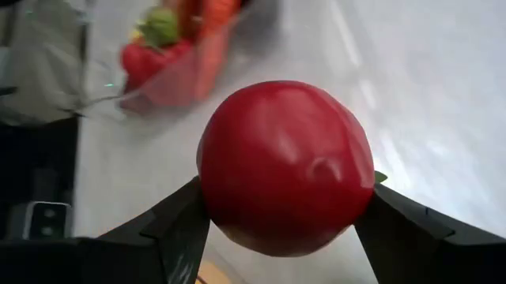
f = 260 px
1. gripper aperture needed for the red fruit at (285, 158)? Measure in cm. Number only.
5.8
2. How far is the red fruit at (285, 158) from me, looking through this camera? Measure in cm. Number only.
7.4
